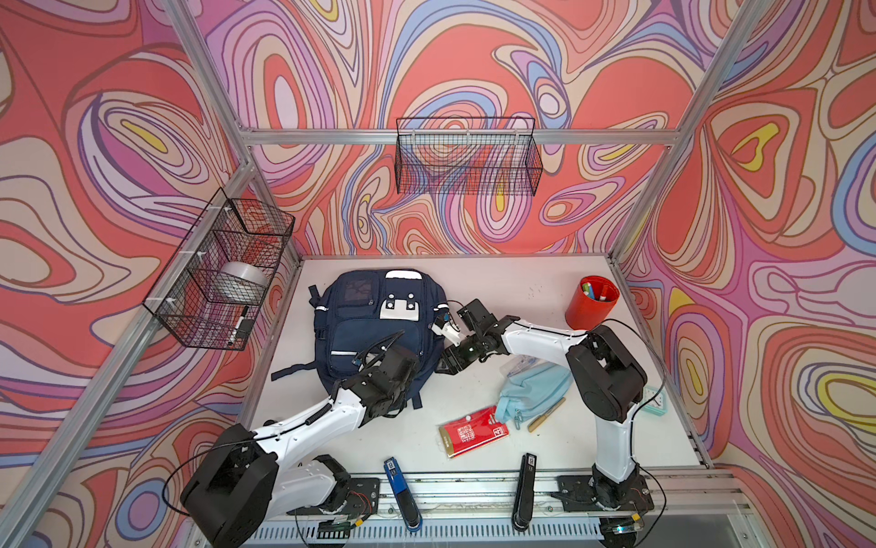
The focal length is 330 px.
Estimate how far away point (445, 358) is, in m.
0.836
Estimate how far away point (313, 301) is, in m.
1.076
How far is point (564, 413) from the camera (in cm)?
87.8
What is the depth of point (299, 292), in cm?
113.9
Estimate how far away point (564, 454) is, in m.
0.820
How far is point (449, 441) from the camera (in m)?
0.817
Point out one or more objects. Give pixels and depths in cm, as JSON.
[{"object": "black stapler", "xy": [525, 480], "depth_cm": 74.4}]
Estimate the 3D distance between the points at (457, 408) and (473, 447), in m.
0.101
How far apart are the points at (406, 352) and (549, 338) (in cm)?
28.5
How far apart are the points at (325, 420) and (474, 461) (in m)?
0.435
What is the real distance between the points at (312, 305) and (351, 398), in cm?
56.5
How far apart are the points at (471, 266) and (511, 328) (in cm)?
60.8
